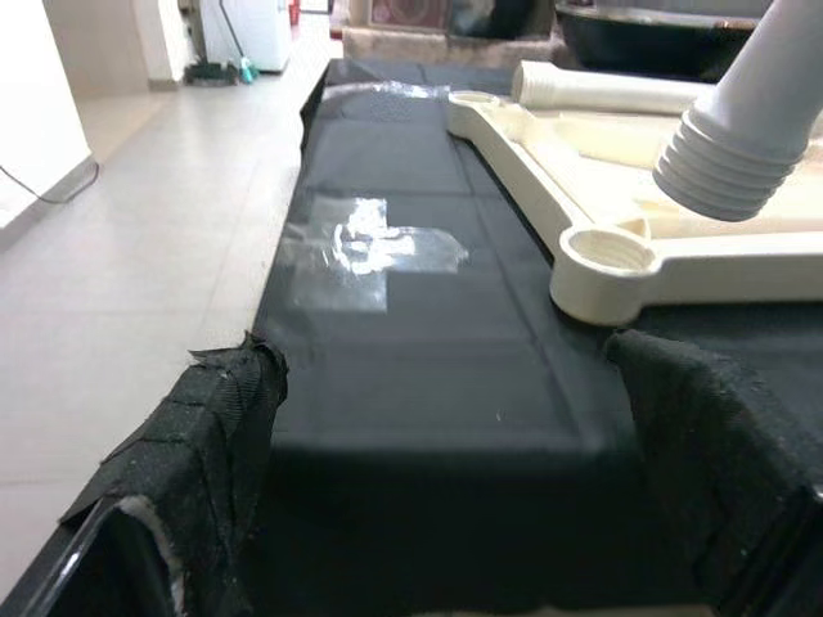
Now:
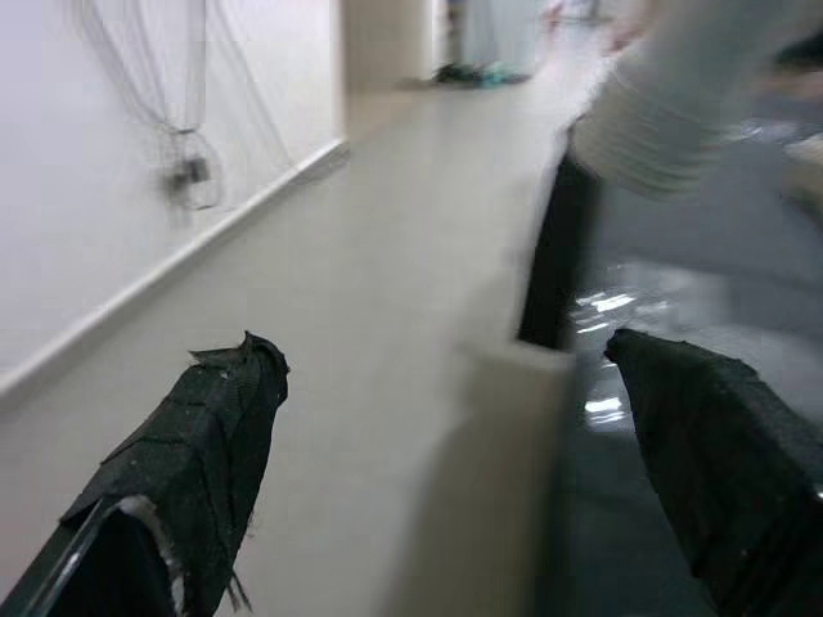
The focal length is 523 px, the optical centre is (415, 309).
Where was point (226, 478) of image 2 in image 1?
on the gripper
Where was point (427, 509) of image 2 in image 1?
hidden
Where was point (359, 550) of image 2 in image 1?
hidden
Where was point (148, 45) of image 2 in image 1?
out of view
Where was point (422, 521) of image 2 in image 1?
hidden
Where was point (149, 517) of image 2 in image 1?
on the gripper
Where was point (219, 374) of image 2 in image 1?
on the gripper
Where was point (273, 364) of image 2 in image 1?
on the gripper
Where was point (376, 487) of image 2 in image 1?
hidden
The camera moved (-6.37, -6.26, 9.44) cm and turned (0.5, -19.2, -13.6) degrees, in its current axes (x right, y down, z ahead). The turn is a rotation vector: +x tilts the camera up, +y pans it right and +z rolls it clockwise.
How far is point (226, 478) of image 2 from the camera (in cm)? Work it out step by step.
In image 1: it moves with the camera, so can't triangulate
Depth by eye ≈ 7.3 cm
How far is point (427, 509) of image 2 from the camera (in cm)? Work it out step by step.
In image 1: hidden, so can't triangulate
Depth by eye ≈ 86.4 cm
